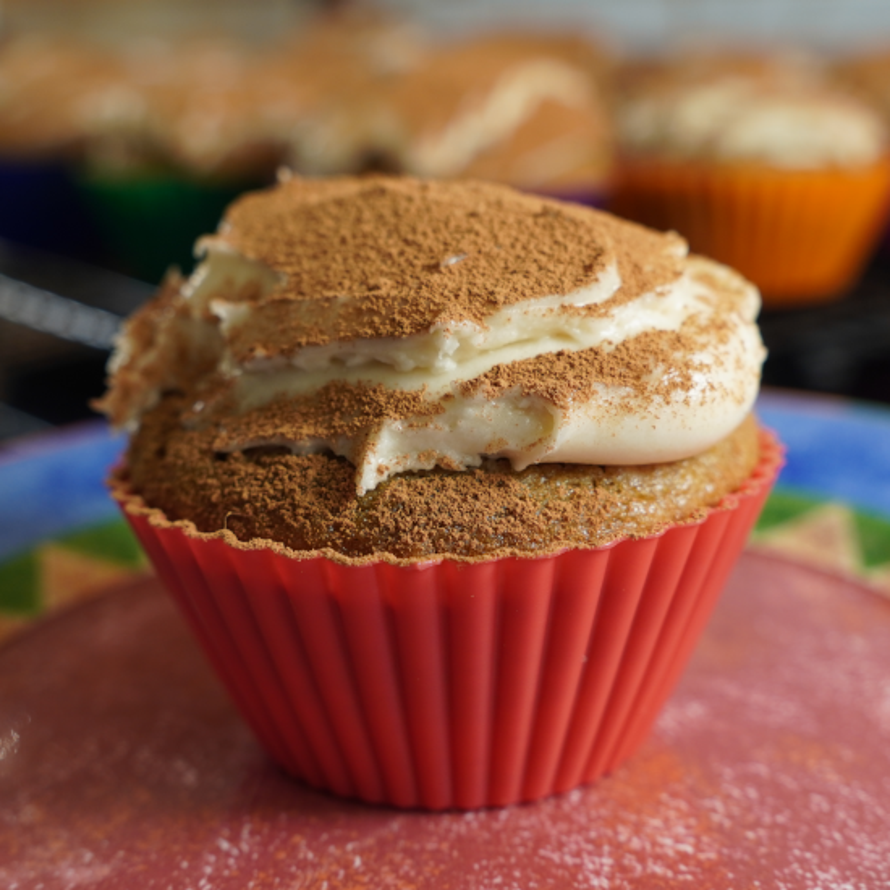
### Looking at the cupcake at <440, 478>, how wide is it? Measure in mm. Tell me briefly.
Close to 66 mm.

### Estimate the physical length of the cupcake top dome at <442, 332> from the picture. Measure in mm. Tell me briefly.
About 65 mm, I think.

